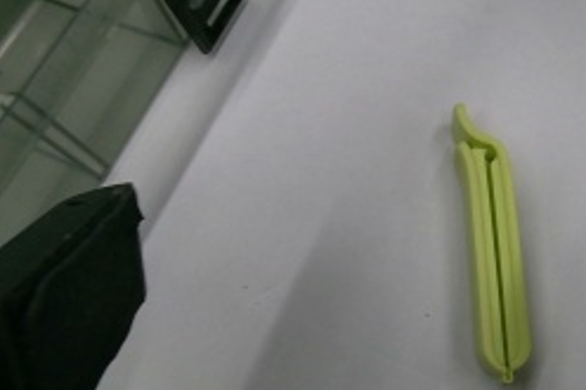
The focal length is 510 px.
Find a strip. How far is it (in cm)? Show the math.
Position in the image: (492, 254)
Edge pixels: (480, 131), (508, 384)
Apparent size = sqrt((508 - 480)^2 + (384 - 131)^2) = 255 px
True size ≈ 5.9 cm
Distance from the camera = focal length * true size / apparent size = 510 * 5.9 / 255 = 11.8 cm
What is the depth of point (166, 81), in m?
0.159
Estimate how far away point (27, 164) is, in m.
0.121
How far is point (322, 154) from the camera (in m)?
0.144
